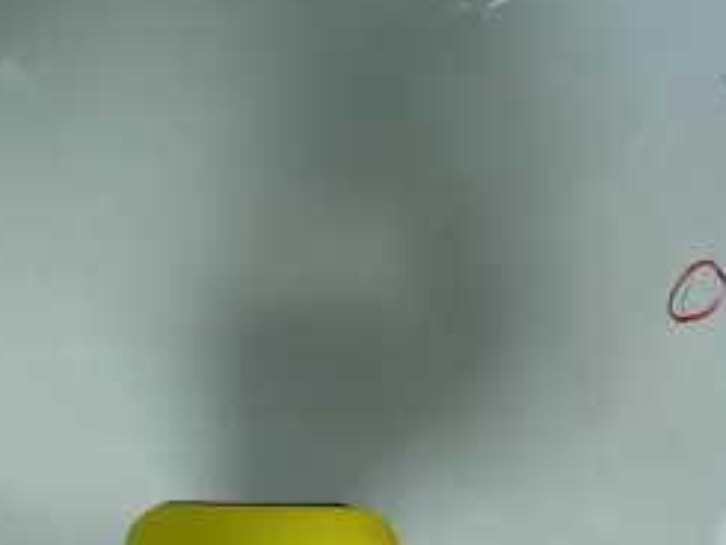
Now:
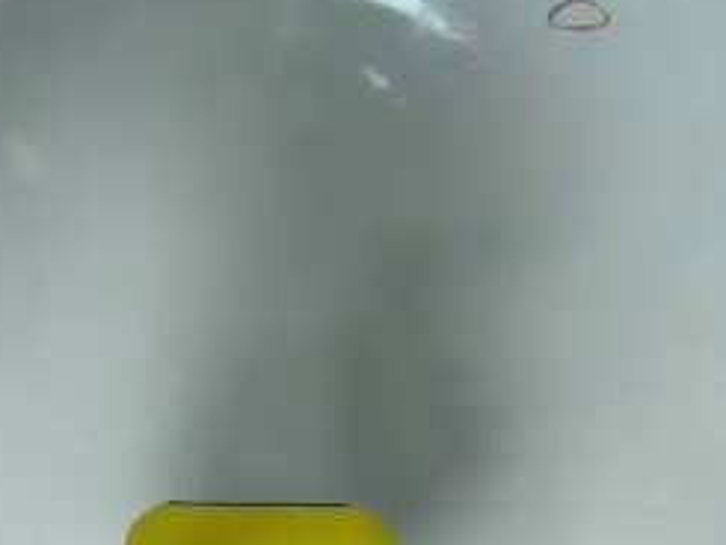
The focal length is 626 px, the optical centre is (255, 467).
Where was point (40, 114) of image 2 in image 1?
[22, 38]
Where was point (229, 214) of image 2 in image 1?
[207, 145]
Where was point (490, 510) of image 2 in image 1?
[452, 458]
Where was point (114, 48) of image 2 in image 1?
out of view
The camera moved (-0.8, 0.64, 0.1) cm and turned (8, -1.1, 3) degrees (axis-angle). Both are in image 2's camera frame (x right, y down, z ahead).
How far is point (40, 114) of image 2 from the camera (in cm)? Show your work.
In image 1: (22, 38)
Lens distortion: too large to triangulate
Depth by eye ~ 18.8 cm
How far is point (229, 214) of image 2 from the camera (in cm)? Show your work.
In image 1: (207, 145)
Lens distortion: too large to triangulate
Depth by eye ~ 18.8 cm
